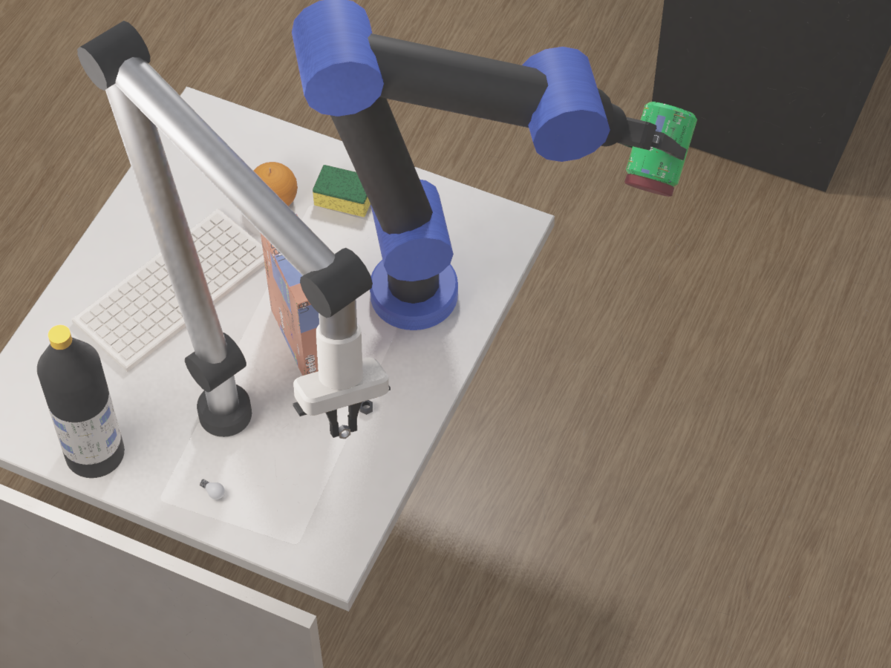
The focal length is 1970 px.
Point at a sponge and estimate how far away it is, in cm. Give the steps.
Pixel: (340, 191)
Endpoints: (338, 210), (347, 170)
Apparent size = √((347 − 338)² + (210 − 170)²) = 41 px
Physical size ≈ 6.6 cm
Depth = focal length × physical size / apparent size = 1970 × 6.6 / 41 = 317.1 cm
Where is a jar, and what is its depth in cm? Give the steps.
Pixel: (656, 162)
Endpoints: (647, 190), (672, 106)
Apparent size = √((672 − 647)² + (190 − 106)²) = 88 px
Physical size ≈ 12.7 cm
Depth = focal length × physical size / apparent size = 1970 × 12.7 / 88 = 284.3 cm
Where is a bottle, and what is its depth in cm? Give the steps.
Pixel: (80, 404)
Endpoints: (49, 410), (108, 391)
Apparent size = √((108 − 49)² + (410 − 391)²) = 62 px
Physical size ≈ 8.6 cm
Depth = focal length × physical size / apparent size = 1970 × 8.6 / 62 = 273.3 cm
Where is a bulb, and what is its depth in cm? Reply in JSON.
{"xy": [213, 489], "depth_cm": 284.4}
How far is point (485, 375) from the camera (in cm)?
374.3
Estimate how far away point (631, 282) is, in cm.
386.2
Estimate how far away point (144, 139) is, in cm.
248.3
